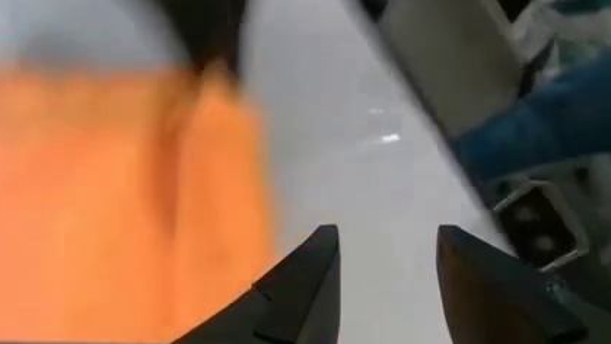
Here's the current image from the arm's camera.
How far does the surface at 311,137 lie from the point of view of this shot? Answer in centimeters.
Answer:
About 26.3 centimeters
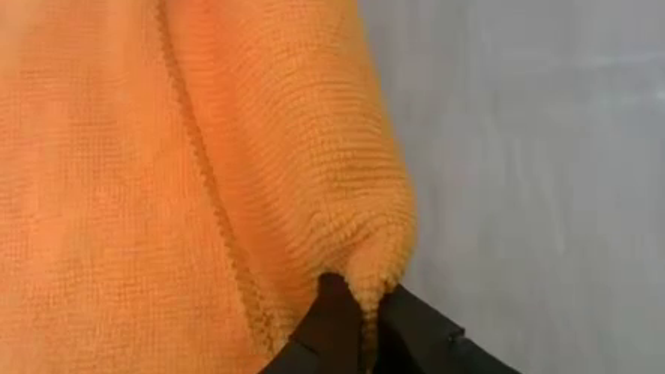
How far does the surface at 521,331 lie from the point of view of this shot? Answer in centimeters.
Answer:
About 11.7 centimeters
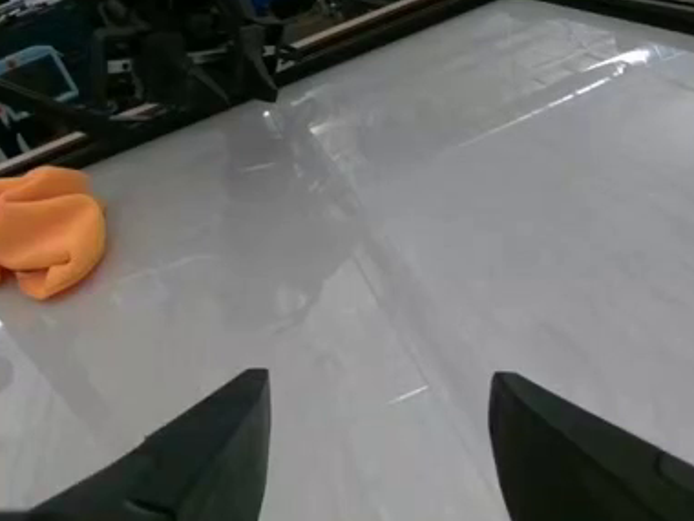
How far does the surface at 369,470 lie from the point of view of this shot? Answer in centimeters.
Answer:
About 24.8 centimeters
